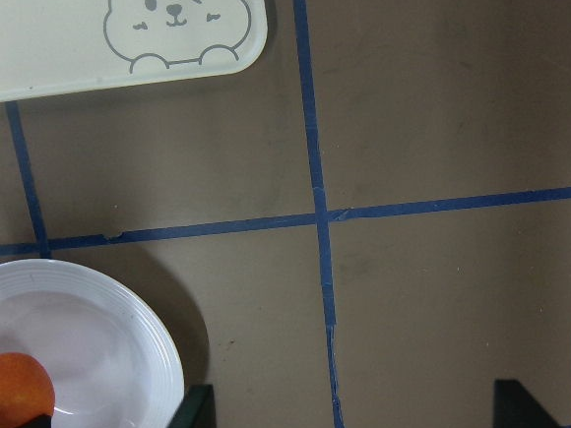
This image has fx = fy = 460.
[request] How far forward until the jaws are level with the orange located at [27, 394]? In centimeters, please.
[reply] 19.7 cm
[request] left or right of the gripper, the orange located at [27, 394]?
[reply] Left
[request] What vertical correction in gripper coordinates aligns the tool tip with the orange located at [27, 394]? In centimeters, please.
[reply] 10.0 cm down
